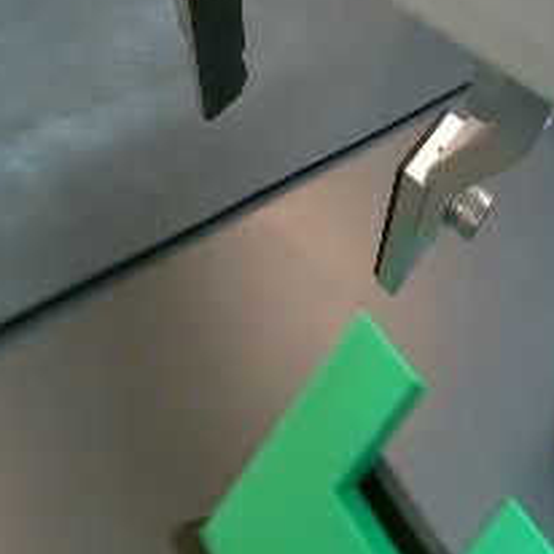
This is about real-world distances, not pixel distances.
Between point column 340, row 127 and point column 106, row 224, the distance is 0.212 meters.
In this photo, of point column 106, row 224 and point column 84, row 544, the more distant one is point column 106, row 224.
Between point column 324, row 41 and point column 501, row 415, the one lying at greater depth is point column 324, row 41.
The camera sees point column 450, row 506 at a depth of 0.228 meters.
Relative to the camera, point column 294, row 47 sits at a depth of 0.357 meters.
The actual distance between point column 324, row 41 and point column 84, row 544 is close to 0.335 meters.
The depth of point column 340, row 127 is 0.378 meters.
